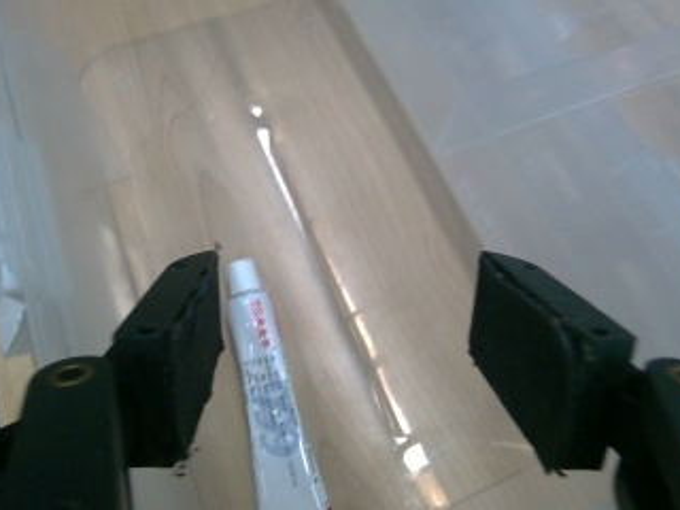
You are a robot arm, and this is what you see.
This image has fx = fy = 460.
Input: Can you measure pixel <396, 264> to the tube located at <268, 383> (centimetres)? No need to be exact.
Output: 9 centimetres
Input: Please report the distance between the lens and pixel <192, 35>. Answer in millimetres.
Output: 284 millimetres
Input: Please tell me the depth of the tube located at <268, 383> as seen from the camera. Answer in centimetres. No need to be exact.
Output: 20 centimetres
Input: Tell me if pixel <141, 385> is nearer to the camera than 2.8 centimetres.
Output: no
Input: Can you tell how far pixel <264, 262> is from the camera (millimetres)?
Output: 236 millimetres
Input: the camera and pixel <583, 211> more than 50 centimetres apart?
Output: no
